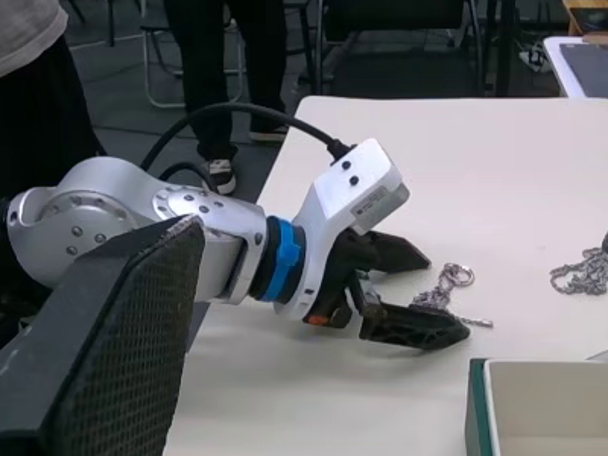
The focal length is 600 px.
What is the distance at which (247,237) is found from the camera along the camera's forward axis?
0.320 m

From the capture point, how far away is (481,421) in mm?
258

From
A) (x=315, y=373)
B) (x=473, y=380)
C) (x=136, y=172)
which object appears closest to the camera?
(x=473, y=380)

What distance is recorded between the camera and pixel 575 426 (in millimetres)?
292

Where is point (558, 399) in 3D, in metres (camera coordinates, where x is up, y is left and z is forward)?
(-0.084, -0.124, 0.284)

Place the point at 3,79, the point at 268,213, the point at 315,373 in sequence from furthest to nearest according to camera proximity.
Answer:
1. the point at 3,79
2. the point at 268,213
3. the point at 315,373

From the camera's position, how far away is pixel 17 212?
0.299 m

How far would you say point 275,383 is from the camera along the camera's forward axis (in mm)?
361

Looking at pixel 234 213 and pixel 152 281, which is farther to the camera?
pixel 234 213

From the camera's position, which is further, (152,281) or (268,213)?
(268,213)

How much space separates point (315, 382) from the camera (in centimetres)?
35.9

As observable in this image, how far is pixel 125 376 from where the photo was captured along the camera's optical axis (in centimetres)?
7.2

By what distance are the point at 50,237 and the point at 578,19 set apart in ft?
5.313

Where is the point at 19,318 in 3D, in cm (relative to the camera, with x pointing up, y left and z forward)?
(-4.7, 14.9, 33.1)

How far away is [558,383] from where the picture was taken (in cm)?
27.8

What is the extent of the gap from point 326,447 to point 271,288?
8.9 cm

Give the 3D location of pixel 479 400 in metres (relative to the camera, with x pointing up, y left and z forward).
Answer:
(-0.078, -0.079, 0.266)

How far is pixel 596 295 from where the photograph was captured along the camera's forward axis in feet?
1.292

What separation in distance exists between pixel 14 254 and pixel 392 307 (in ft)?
0.650

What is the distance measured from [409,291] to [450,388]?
0.085m

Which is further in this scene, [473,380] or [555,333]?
[555,333]

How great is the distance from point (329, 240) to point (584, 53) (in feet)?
3.479

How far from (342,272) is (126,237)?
0.840 feet
